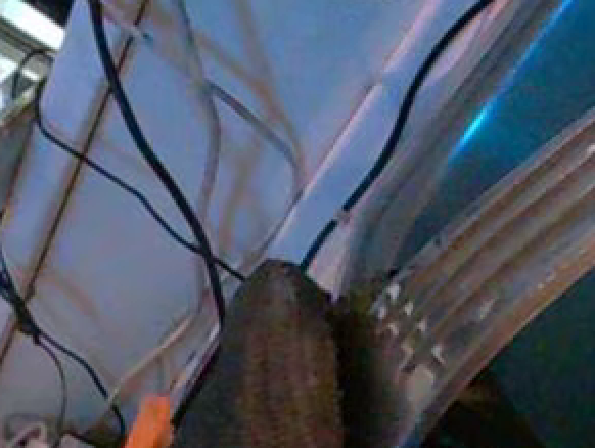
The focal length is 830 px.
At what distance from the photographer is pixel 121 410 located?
2.623 ft

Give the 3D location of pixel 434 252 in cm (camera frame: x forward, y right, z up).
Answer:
(8.9, 1.5, -0.3)

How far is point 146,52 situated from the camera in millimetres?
570

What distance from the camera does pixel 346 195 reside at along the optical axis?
0.590 m

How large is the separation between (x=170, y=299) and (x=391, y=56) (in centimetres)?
29.1

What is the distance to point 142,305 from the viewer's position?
71.3 centimetres

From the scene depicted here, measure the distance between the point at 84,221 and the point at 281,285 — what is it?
613 mm

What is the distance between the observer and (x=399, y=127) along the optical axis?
1.814 ft

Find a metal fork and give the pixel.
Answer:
[591,199]

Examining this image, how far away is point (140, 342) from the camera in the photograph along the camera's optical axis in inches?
29.25

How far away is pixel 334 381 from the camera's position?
2.86 inches

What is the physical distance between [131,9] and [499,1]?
234 mm

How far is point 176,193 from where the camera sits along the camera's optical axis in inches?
21.00

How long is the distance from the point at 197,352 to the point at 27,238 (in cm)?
17.6

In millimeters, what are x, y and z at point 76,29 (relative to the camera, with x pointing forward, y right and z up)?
(549, -148, 131)
